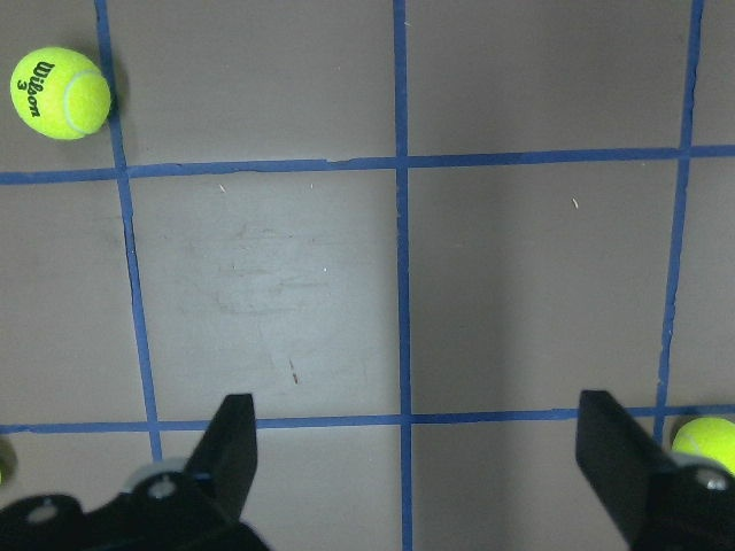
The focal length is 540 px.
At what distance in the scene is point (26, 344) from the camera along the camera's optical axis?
1.606ft

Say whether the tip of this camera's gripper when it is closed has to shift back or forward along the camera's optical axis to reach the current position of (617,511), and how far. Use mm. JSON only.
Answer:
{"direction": "back", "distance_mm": 39}

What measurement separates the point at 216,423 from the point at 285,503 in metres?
0.45

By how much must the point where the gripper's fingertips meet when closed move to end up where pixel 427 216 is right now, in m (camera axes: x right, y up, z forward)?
(0.032, 0.088, 0.306)

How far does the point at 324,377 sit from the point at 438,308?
4.84 inches

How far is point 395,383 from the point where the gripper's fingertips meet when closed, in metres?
0.35

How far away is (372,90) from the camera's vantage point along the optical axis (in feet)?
1.45

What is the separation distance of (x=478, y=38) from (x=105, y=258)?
368mm

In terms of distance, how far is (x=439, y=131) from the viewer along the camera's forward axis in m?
0.45

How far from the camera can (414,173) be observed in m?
0.46

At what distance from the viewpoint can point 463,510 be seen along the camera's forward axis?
52.9 centimetres

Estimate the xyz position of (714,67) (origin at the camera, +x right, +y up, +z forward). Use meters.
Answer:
(0.277, 0.170, 0.438)

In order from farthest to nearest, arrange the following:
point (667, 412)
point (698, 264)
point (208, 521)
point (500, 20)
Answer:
point (667, 412) → point (698, 264) → point (500, 20) → point (208, 521)

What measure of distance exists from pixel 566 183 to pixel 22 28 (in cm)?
46.4

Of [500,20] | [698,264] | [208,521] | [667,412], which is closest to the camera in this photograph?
[208,521]

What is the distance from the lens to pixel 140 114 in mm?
445

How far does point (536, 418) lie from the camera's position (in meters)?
0.51

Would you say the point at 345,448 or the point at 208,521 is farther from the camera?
the point at 345,448

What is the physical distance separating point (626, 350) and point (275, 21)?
0.42m

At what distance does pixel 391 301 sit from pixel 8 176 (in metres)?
0.34

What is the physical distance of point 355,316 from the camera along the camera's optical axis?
48.4 centimetres

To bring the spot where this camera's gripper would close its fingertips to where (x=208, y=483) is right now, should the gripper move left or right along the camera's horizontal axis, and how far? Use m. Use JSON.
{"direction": "left", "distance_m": 0.046}

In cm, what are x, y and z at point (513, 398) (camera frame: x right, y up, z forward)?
(12.8, -11.7, 50.3)

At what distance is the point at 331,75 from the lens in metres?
0.44

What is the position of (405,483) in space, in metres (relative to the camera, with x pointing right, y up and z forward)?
(0.028, -0.204, 0.522)

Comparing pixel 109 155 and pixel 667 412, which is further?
pixel 667 412
